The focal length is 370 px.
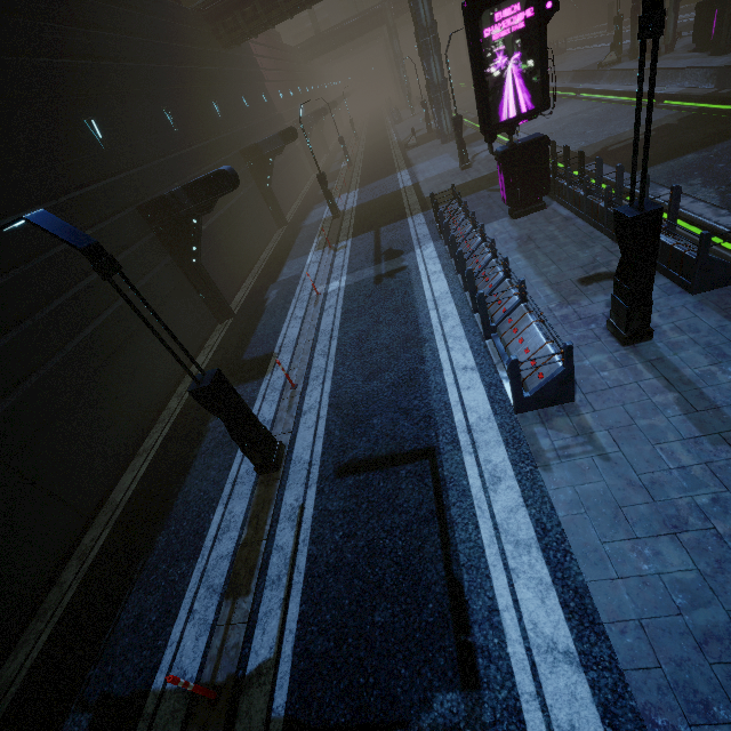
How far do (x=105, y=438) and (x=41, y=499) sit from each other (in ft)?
6.47

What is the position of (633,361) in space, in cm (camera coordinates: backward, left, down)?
(-659, -483, -7)

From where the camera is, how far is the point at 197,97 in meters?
19.1

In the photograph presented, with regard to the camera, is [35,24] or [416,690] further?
[35,24]

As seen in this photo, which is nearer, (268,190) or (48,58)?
(48,58)

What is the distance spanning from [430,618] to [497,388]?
4164mm

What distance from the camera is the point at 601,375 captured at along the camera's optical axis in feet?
21.7

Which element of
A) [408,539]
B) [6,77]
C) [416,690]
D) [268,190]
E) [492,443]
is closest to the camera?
[416,690]

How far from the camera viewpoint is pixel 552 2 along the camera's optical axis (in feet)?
31.2

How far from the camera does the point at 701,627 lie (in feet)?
12.5

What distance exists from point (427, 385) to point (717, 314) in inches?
214

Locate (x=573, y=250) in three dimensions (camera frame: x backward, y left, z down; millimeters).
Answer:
(-9992, -5699, -3138)

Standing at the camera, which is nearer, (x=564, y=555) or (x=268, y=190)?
(x=564, y=555)

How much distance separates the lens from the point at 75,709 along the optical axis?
5.42 meters

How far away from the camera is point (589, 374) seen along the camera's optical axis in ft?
22.0

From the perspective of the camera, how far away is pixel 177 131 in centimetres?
1652

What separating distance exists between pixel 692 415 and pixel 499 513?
3.27 metres

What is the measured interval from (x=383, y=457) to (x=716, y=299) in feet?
23.1

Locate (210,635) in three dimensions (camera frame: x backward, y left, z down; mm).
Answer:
(-5574, 2360, 4120)

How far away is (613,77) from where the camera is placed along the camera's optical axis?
83.5 ft

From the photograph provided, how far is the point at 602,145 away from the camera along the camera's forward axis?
1825cm

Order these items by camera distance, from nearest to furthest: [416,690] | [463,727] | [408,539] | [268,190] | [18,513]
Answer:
[463,727]
[416,690]
[408,539]
[18,513]
[268,190]

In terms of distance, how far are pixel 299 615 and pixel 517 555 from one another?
321 cm
